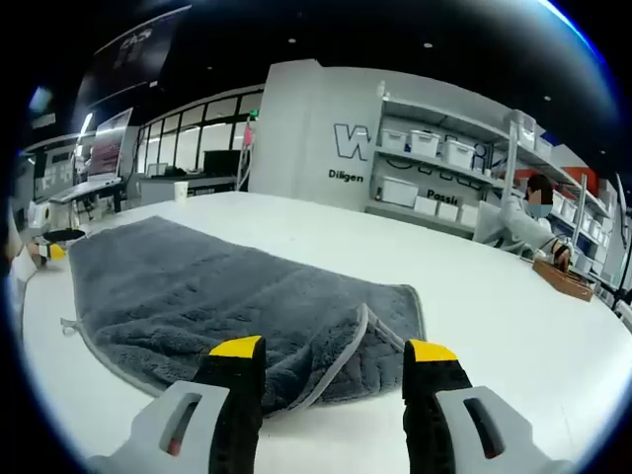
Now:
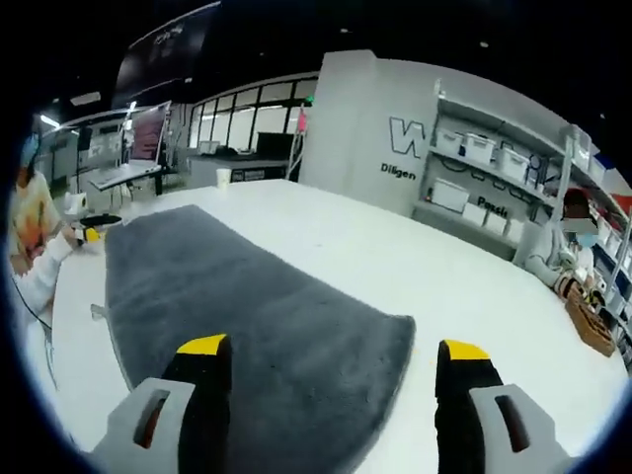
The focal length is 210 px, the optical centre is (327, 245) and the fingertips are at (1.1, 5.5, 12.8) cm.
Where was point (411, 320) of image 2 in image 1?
[407, 287]
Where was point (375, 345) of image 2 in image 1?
[381, 308]
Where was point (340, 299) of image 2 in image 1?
[333, 278]
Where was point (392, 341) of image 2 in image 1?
[396, 303]
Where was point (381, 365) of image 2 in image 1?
[396, 321]
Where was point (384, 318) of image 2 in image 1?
[380, 287]
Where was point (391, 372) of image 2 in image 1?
[408, 325]
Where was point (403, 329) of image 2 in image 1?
[402, 295]
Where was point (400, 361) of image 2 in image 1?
[412, 318]
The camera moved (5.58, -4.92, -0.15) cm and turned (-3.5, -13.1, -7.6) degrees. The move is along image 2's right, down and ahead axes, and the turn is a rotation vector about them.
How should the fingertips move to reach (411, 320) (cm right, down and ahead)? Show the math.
Same point in image 1: (407, 287)
Lens distortion: too large to triangulate
Estimated depth ≈ 28.4 cm
Right of the camera ≈ 12.6 cm
Down from the camera ≈ 11.2 cm
Offset = (right, down, depth) − fingertips = (12.6, 11.2, 28.4) − (1.1, 5.5, 12.8) = (11.5, 5.7, 15.6) cm
Between the fingers? no
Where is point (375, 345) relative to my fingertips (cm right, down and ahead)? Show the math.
Same point in image 1: (381, 308)
Lens distortion: small
Without the rotation = (381, 308) rotated by (3.5, 13.1, 7.6) degrees = (426, 309)
Shift in x = 426 − 375 = 51 px
Pixels from centre = 426 − 327 = 99 px
Depth = (focal length × move right − pixels from centre × move ahead) / shift = (210 × 5.58 − 99 × (-0.15)) / 51 = (1171.8 − (-14.85)) / 51 = 1186.65 / 51 = 23.3 cm
Right of the camera ≈ 6.0 cm
Down from the camera ≈ 12.2 cm
Offset = (right, down, depth) − fingertips = (6.0, 12.2, 23.3) − (1.1, 5.5, 12.8) = (4.9, 6.7, 10.5) cm
Between the fingers? no
